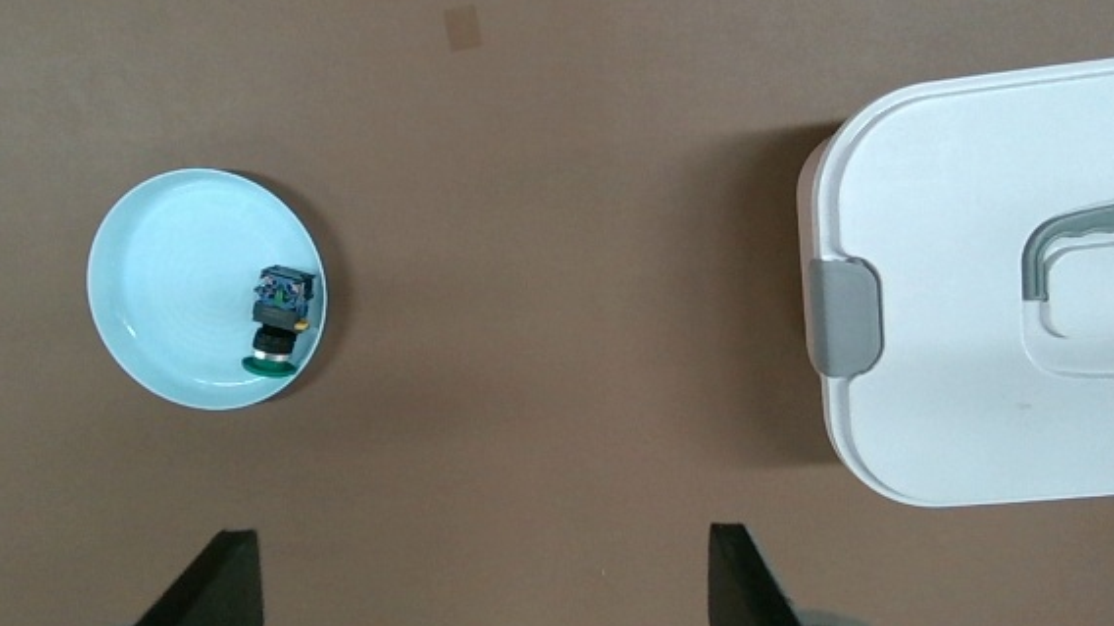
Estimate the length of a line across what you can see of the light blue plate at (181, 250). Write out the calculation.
Real span ≈ 18.5 cm
Opposite edges: (207, 169), (207, 409)
Apparent span = 409 − 169 = 240 px
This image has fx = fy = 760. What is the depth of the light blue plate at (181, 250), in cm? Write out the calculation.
Distance = focal length × real span / apparent span = 760 × 18.5 / 240 = 58.6 cm
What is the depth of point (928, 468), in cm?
42.2
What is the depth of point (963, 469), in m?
0.42
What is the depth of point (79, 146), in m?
0.58
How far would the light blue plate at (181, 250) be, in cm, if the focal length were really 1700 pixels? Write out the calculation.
Distance = focal length × real span / apparent span = 1700 × 18.5 / 240 = 131.0 cm
